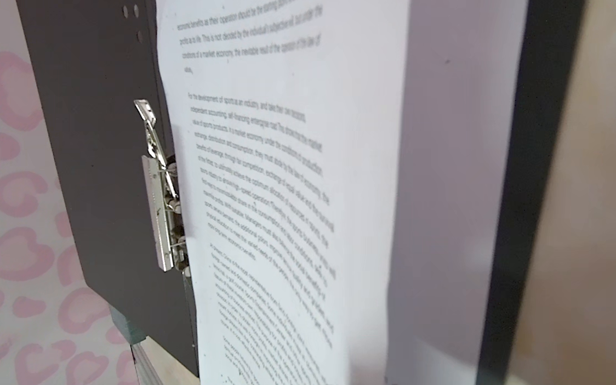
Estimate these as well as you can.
How far would I have to move to get from pixel <558, 365> to pixel <181, 371> in a straight line?
Options: 40.4 centimetres | 27.2 centimetres
Answer: 40.4 centimetres
Would you say pixel <232, 354> sits under 50 centimetres away from the camera?
Options: No | Yes
Answer: Yes
i need the depth for pixel <417, 329>
Options: 19.3 centimetres | 10.2 centimetres
Answer: 10.2 centimetres
